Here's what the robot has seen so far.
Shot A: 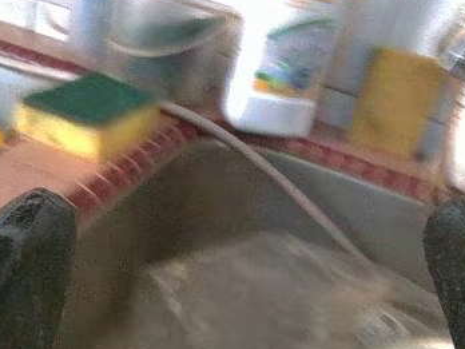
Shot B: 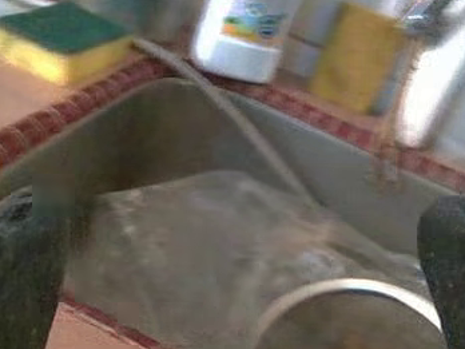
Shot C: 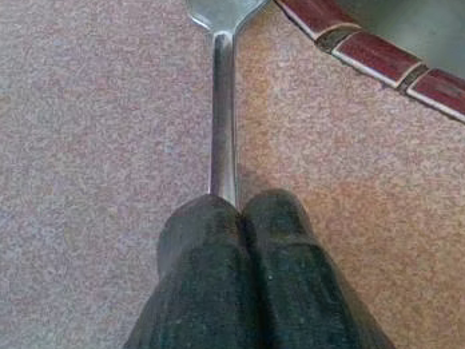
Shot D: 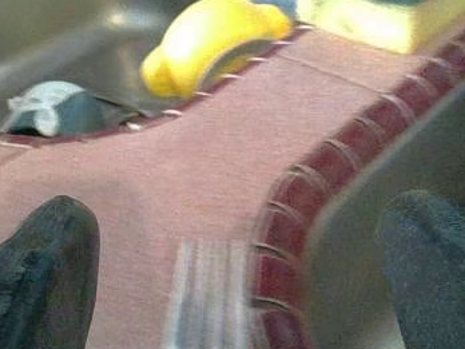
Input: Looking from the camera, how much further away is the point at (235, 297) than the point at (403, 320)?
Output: The point at (235, 297) is 58 millimetres farther back.
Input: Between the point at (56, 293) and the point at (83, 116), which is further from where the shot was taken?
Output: Looks like the point at (83, 116).
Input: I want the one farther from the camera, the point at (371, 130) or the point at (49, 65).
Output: I think the point at (49, 65).
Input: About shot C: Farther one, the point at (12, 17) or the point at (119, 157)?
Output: The point at (12, 17) is further.
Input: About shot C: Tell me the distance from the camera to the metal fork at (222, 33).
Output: Around 129 millimetres.
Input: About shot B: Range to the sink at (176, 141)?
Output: It's roughly 493 millimetres from the lens.
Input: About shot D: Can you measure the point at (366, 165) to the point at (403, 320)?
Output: ~118 millimetres
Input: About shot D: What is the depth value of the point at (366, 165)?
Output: About 210 millimetres from the camera.
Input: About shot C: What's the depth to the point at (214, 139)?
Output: About 117 millimetres from the camera.
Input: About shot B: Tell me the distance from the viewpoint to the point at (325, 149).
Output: Close to 480 millimetres.
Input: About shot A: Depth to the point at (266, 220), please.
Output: The point at (266, 220) sits about 465 millimetres away.
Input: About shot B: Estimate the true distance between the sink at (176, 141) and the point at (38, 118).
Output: Best guess: 179 millimetres.
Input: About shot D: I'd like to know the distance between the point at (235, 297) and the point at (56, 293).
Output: Straight line: 88 millimetres.
